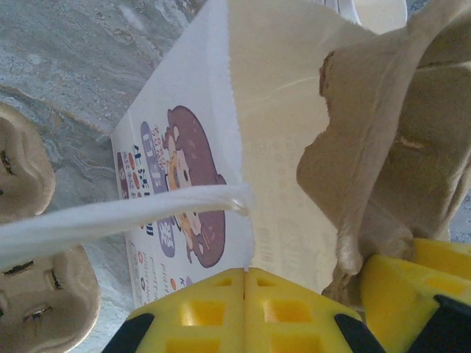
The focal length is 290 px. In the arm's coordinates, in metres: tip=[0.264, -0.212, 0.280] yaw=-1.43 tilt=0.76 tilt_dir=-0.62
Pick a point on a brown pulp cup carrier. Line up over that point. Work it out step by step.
Brown pulp cup carrier: pixel (49, 294)
Going straight down, the gripper lands at: (112, 224)
Offset right in the image ≈ -0.055 m
Offset up in the image ≈ -0.059 m
Image right, in the arm's axes = (cos(yaw), sin(yaw)) = (cos(-1.43), sin(-1.43)) = (0.140, -0.990)
Image up, in the arm's axes = (-sin(yaw), cos(yaw)) = (0.990, 0.140)
Move = offset right × image right + offset up × image up = -0.055 × (0.140, -0.990) + (-0.059) × (0.990, 0.140) = (-0.066, 0.046) m
Goal = tip + move = (0.264, -0.212) + (-0.066, 0.046) = (0.198, -0.166) m
Length of the move = √((-0.066)² + 0.046²) = 0.080 m
Lined up before moving (within 0.02 m)? 0.080 ≥ 0.02, so no
